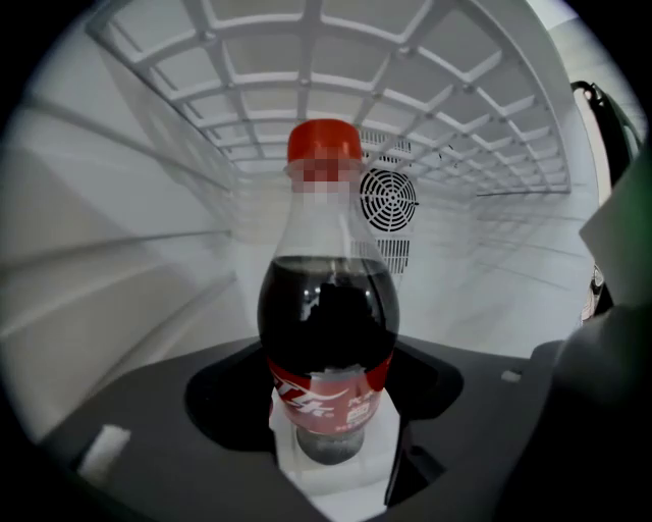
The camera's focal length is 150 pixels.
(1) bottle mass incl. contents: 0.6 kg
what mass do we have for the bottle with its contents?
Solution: The bottle with its contents is listed at 0.6 kg.
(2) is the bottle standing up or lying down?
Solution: standing upright
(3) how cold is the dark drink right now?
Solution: can't tell from the photo
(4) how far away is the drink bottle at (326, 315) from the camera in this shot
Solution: 7.6 cm
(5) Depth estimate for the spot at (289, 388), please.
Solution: 8.4 cm
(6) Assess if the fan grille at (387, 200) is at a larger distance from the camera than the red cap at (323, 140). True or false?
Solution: true
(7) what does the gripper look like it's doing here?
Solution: It seems to be picking up or placing a bottle of dark drink inside a fridge-like compartment.
